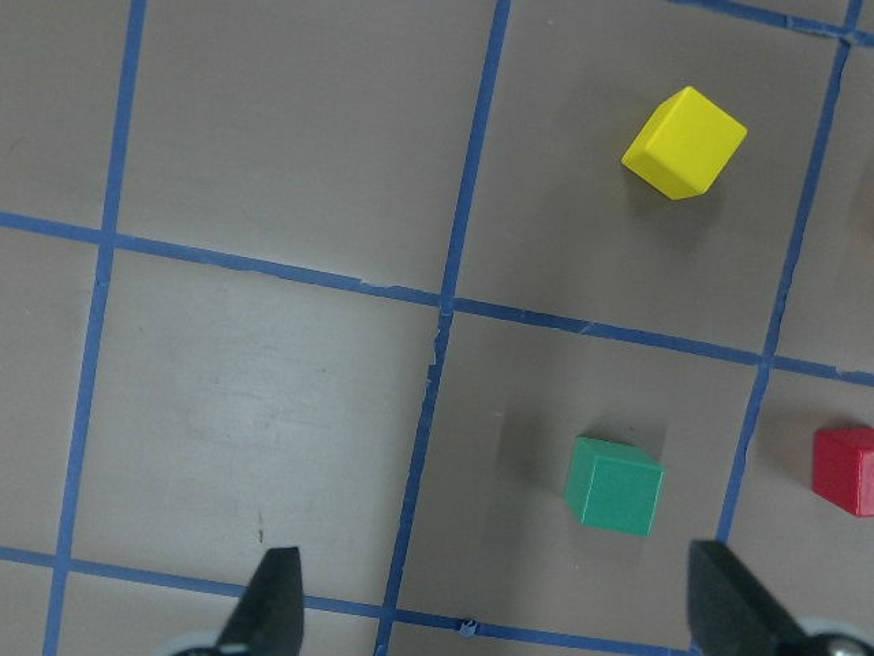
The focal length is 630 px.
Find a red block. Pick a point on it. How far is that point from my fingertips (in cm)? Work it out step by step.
Where the fingertips would meet: pixel (489, 557), depth ~ 16.0 cm
Red block: pixel (844, 450), depth ~ 45.2 cm
Forward = object depth - fingertip depth = 45.2 - 16.0 = 29.2 cm
Right of the fingertips ~ 27.6 cm
Down from the fingertips ~ 2.8 cm
Straight-line distance = sqrt(forward**2 + right**2 + down**2) = sqrt(29.2**2 + 27.6**2 + 2.8**2) = 40.3 cm
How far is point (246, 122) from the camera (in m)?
0.438
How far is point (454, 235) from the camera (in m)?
0.454
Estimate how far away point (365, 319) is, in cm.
45.7
